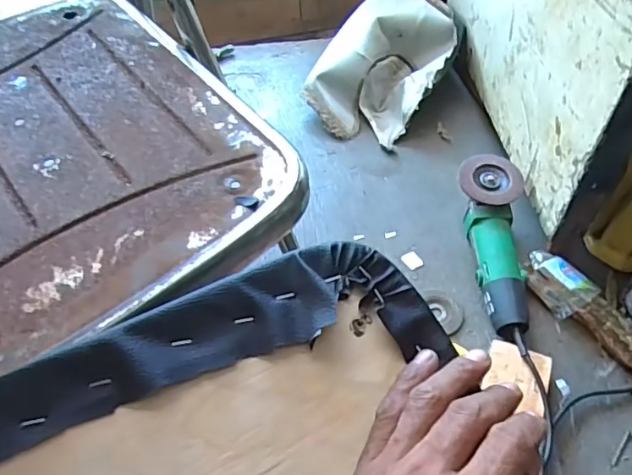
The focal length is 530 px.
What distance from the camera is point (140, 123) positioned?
0.427m

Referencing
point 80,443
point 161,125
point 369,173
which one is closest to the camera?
point 80,443

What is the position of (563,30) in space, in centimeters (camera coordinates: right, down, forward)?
(31.0, -25.8, 66.1)

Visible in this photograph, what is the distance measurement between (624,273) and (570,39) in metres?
0.356

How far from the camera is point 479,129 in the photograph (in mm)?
965

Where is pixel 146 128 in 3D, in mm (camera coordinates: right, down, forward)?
(-134, -87, 422)

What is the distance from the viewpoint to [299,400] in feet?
0.914

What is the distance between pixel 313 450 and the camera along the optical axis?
272mm

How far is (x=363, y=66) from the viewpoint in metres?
0.975

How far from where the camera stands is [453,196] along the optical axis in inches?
34.31

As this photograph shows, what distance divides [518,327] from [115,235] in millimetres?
556

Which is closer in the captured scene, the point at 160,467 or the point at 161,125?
the point at 160,467

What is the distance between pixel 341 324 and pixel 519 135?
2.105ft

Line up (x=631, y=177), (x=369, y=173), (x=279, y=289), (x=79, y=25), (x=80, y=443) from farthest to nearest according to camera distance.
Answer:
(x=369, y=173) > (x=631, y=177) > (x=79, y=25) > (x=279, y=289) > (x=80, y=443)

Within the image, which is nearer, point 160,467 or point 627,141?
point 160,467

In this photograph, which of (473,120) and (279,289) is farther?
(473,120)

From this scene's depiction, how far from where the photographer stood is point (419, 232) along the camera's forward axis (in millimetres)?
850

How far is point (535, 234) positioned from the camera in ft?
2.699

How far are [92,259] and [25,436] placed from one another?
12.5 centimetres

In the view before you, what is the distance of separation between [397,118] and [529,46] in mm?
276

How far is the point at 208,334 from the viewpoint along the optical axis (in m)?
0.280

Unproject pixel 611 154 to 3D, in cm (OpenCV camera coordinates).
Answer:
(35.7, -10.0, 63.9)

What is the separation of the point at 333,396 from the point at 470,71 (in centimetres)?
87.0
